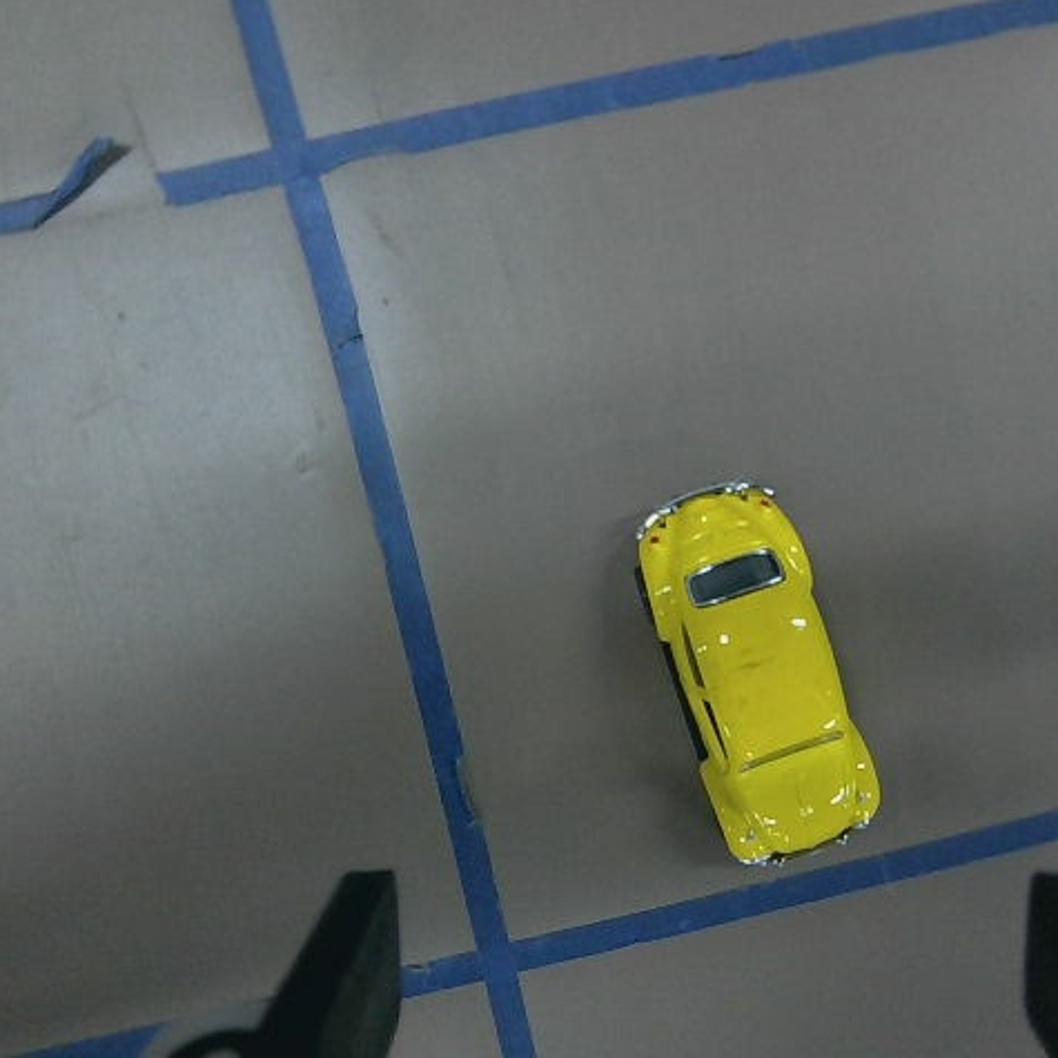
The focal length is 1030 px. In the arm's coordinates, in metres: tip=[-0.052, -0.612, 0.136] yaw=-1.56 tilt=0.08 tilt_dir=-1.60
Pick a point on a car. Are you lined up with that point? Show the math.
Car: pixel (722, 566)
Going straight down, the gripper lands at: (627, 670)
Error right in the image ~ 0.022 m
Error up in the image ~ 0.035 m
Image right, in the arm's axes = (cos(yaw), sin(yaw)) = (cos(-1.56), sin(-1.56)) = (0.011, -1.000)
Image up, in the arm's axes = (-sin(yaw), cos(yaw)) = (1.000, 0.011)
Move = error right * image right + error up * image up = 0.022 * (0.011, -1.000) + 0.035 * (1.000, 0.011) = (0.035, -0.022) m
New position = tip + move = (-0.052, -0.612) + (0.035, -0.022) = (-0.017, -0.634) m
Distance to move = sqrt(0.035**2 + (-0.022)**2) = 0.041 m
Lined up (within 0.02 m)? 0.041 >= 0.02, so no
